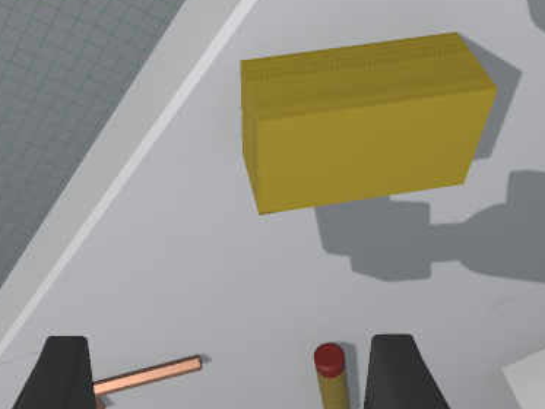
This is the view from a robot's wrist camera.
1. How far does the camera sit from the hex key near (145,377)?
235 millimetres
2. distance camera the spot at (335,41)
147 millimetres
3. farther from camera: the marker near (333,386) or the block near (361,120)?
the marker
